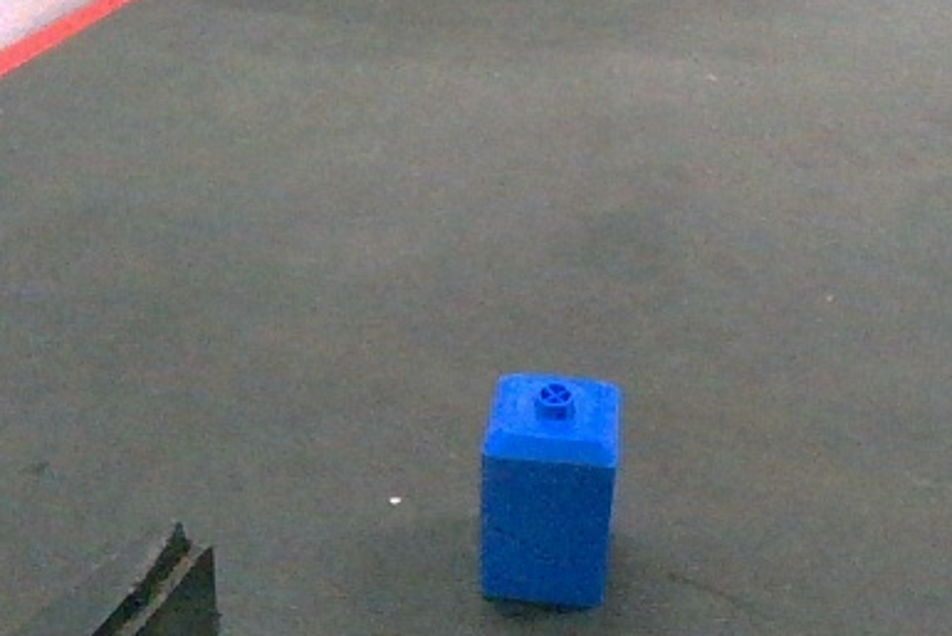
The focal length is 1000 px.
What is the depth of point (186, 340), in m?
0.499
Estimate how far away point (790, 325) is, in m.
0.533
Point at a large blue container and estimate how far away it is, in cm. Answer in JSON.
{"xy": [550, 456], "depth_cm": 32.4}
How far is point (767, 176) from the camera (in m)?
0.717
